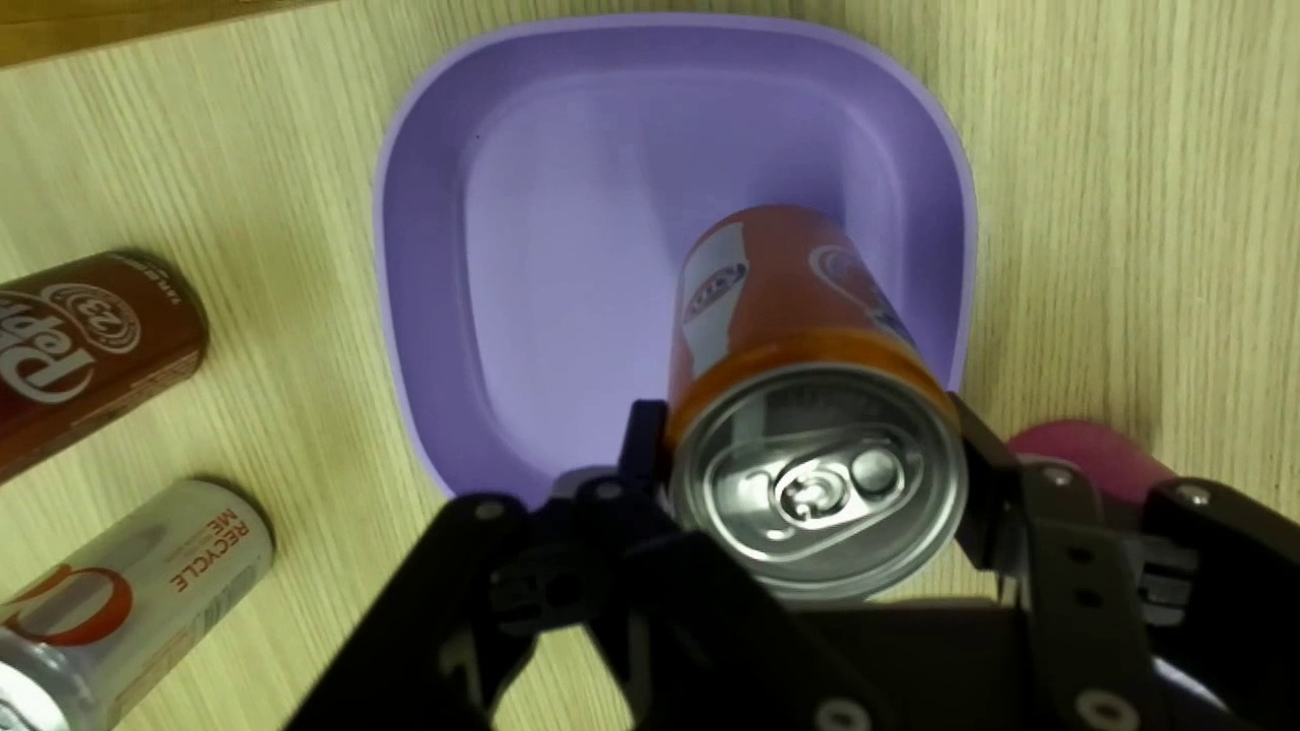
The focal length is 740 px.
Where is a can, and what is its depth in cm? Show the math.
Position in the image: (102, 625)
Opposite edges: (80, 549), (166, 672)
Apparent size = sqrt((166 - 80)^2 + (672 - 549)^2) = 150 px
Actual size: about 5.5 cm
Distance = focal length * actual size / apparent size = 740 * 5.5 / 150 = 27.1 cm
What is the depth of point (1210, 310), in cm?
23.7
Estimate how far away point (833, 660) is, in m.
0.074
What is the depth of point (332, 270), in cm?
27.8
